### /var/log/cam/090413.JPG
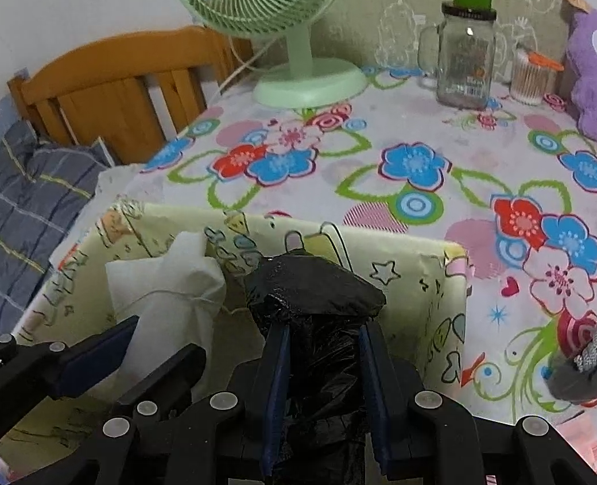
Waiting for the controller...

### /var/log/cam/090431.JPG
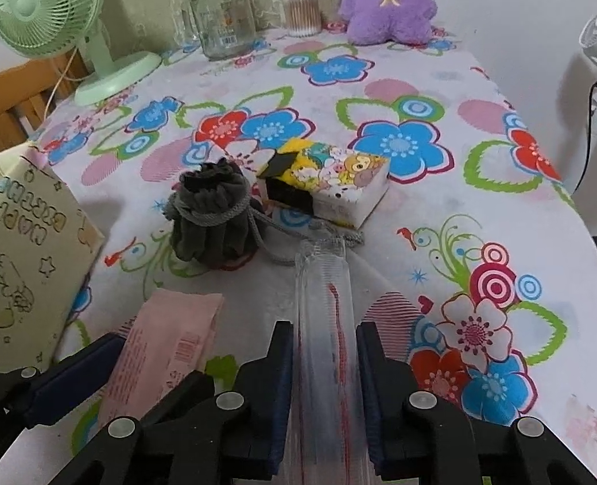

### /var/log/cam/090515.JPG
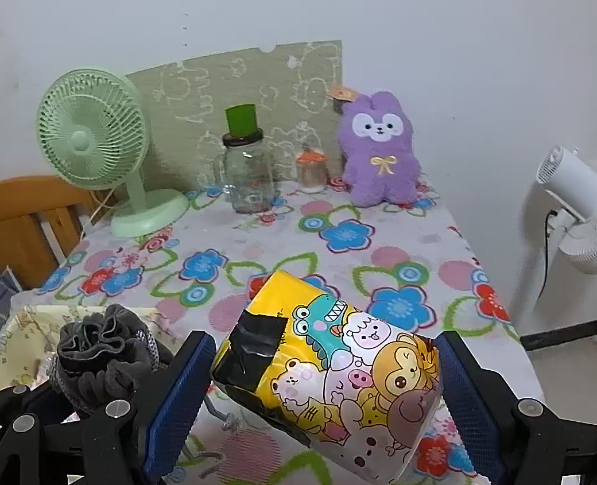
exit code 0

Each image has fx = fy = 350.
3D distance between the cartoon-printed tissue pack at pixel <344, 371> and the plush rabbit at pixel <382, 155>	52 centimeters
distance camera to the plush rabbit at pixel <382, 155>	58 centimeters
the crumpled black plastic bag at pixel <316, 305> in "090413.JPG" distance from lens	12 centimeters
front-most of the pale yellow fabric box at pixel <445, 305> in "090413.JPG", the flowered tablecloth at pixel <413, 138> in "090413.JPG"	the pale yellow fabric box
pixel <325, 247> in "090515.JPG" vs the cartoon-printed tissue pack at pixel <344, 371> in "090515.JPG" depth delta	41 centimeters
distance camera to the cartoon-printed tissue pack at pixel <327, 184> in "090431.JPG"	20 centimeters
